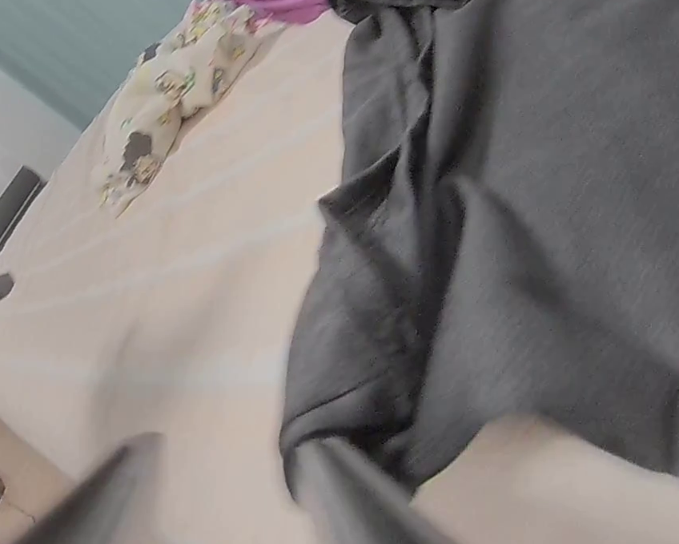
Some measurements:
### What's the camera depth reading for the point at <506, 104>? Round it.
15 cm

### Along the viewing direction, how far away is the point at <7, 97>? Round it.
197 cm

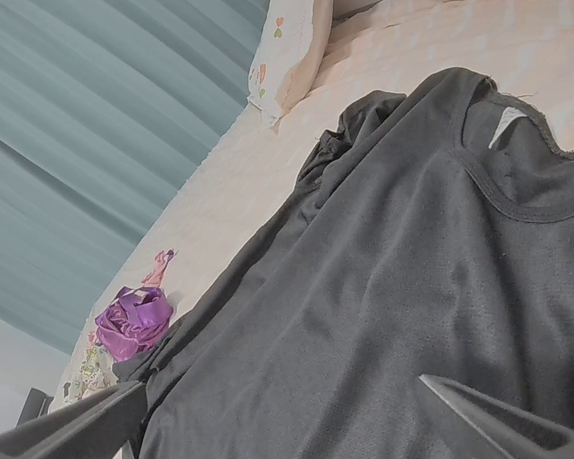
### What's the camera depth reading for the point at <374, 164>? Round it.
24 cm

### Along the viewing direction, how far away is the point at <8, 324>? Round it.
199 cm

